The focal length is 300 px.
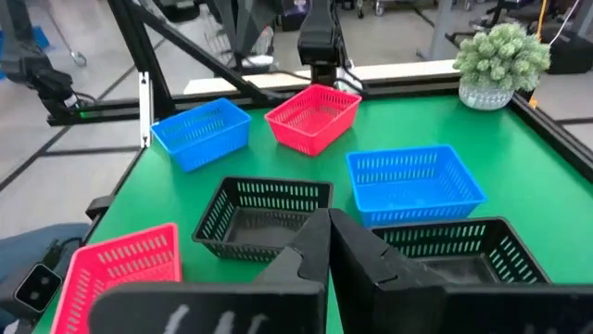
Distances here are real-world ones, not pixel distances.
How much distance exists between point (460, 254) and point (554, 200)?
0.569ft

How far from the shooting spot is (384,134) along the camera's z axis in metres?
0.546

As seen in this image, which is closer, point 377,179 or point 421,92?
point 377,179

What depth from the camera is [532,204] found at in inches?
15.61

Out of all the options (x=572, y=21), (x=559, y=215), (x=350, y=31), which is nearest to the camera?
(x=559, y=215)

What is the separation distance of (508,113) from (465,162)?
18.8 cm

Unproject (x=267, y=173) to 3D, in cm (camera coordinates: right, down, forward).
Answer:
(-5.0, 0.6, 49.2)

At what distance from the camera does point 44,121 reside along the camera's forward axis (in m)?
2.660

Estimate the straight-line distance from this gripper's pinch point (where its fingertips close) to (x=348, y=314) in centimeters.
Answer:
3.7

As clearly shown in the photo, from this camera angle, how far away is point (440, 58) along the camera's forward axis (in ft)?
8.757

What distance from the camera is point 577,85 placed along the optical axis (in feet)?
7.072

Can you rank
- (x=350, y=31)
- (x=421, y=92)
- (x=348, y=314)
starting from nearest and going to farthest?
(x=348, y=314)
(x=421, y=92)
(x=350, y=31)

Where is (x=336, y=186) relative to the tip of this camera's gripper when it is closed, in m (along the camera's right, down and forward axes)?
(0.048, 0.007, 0.346)

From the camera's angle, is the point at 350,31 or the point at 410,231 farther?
the point at 350,31

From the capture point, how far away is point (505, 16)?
2938mm

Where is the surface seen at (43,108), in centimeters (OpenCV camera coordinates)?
(-245.3, -59.8, 286.1)

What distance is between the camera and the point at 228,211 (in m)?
0.414

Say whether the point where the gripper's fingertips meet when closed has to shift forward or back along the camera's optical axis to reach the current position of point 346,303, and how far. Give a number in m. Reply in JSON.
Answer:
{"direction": "back", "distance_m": 0.030}

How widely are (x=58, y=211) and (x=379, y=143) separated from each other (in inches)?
78.35

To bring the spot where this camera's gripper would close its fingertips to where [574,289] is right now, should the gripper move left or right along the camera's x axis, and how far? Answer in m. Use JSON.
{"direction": "right", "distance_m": 0.022}

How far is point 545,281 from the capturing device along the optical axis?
0.267 m

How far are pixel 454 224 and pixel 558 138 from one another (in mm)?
302

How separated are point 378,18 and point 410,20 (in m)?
0.421

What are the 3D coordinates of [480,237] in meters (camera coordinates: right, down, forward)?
(0.204, 0.076, 0.333)

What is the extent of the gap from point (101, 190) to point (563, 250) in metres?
2.151

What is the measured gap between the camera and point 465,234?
0.331m

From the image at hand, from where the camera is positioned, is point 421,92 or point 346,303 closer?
point 346,303
